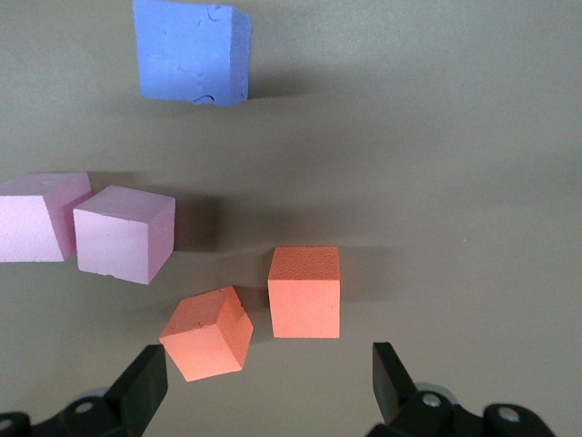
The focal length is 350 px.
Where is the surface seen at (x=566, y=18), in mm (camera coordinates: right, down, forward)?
(194, -142, 248)

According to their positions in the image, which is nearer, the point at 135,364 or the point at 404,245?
the point at 135,364

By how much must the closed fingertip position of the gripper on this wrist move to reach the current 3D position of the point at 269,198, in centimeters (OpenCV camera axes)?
(-1.0, -7.9, 15.9)

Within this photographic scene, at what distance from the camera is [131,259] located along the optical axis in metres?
0.29

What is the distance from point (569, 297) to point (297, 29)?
354 millimetres

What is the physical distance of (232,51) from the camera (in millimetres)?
225

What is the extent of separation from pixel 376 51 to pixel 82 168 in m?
0.28

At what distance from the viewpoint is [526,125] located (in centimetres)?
27.9

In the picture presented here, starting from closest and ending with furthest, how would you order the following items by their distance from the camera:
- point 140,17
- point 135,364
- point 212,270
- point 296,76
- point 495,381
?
point 135,364 < point 140,17 < point 296,76 < point 212,270 < point 495,381

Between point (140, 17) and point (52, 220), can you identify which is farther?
point (52, 220)

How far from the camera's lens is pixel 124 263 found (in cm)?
29.2

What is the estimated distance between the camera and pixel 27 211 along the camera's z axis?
0.28 m

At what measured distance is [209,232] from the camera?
0.34 m

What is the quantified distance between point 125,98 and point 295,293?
0.711ft

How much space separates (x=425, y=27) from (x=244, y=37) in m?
0.13

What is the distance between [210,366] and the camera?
1.099ft

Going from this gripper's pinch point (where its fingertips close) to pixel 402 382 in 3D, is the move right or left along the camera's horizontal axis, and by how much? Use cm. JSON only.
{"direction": "right", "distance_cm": 4.7}

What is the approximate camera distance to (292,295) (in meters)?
0.29

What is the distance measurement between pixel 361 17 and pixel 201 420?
491 mm

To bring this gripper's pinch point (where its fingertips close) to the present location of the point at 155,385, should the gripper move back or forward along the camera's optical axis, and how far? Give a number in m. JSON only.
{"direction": "back", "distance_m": 0.026}

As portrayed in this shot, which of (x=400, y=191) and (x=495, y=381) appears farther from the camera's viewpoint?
(x=495, y=381)

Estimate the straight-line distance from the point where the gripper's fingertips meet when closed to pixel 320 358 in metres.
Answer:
0.26

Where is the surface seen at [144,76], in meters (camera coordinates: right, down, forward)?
(-0.098, -0.095, 0.231)

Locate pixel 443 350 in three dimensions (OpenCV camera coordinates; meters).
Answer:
(0.164, 0.143, 0.381)

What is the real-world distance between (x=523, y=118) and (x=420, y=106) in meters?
0.08

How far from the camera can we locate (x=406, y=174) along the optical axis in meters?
0.30

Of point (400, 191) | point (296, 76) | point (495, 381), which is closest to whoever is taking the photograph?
point (296, 76)
